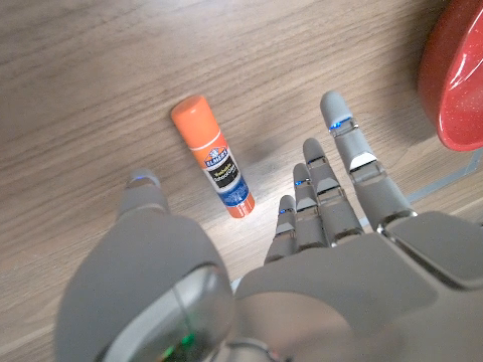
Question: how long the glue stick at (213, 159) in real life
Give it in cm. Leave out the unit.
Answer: 10.6

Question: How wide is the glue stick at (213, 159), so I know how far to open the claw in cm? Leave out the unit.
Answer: 2.6

